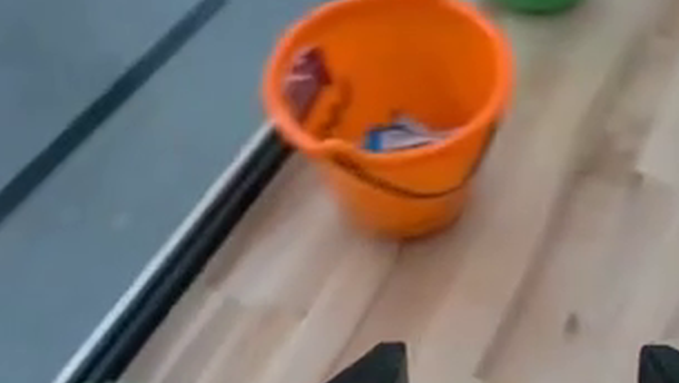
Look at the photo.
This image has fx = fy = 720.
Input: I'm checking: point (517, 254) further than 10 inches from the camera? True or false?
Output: true
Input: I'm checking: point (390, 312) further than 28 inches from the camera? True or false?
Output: false
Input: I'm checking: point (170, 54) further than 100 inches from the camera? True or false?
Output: false
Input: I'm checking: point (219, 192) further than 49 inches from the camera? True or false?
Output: false
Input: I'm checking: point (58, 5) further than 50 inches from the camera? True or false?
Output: true
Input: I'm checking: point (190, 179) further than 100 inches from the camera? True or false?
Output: false
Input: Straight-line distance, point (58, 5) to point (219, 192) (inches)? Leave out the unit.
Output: 74.3
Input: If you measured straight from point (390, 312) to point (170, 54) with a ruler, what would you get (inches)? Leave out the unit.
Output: 66.1
